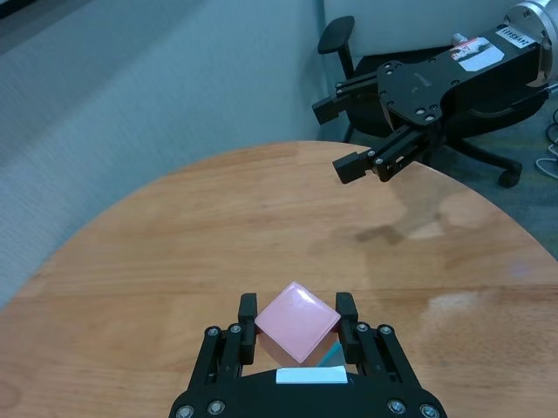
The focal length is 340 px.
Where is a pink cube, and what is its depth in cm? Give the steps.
Pixel: (297, 324)
Endpoints: (272, 301), (324, 354)
Apparent size = √((324 − 272)² + (354 − 301)²) = 74 px
Physical size ≈ 3.4 cm
Distance = focal length × physical size / apparent size = 340 × 3.4 / 74 = 15.6 cm
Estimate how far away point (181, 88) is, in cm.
65.4
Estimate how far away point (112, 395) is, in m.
0.30
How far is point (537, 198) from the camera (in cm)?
115.6
